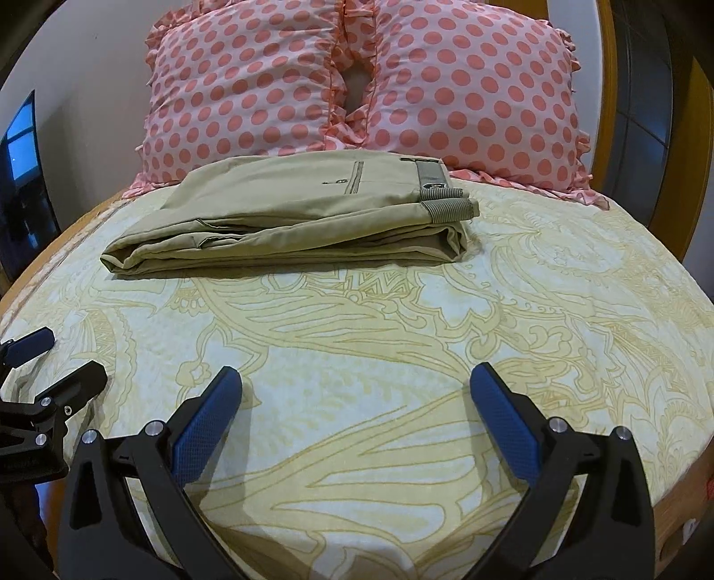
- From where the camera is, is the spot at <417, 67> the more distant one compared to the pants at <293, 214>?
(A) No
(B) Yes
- B
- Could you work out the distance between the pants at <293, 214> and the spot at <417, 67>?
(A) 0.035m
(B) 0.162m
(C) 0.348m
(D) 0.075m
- C
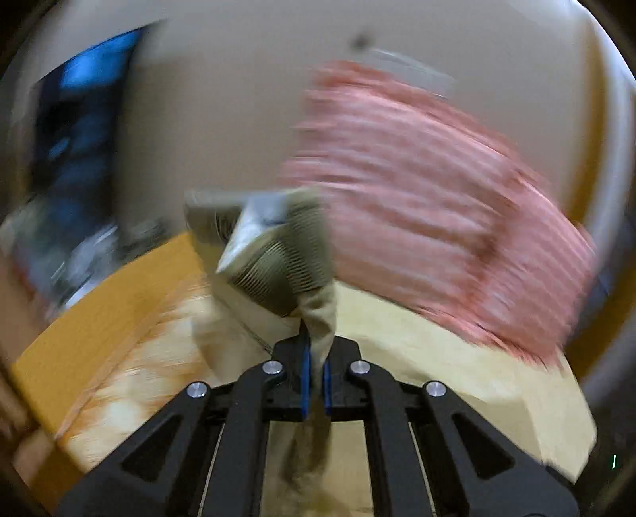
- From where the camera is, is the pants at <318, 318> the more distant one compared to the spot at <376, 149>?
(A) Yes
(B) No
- B
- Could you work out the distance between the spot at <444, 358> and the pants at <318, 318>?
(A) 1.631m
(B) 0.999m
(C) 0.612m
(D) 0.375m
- D
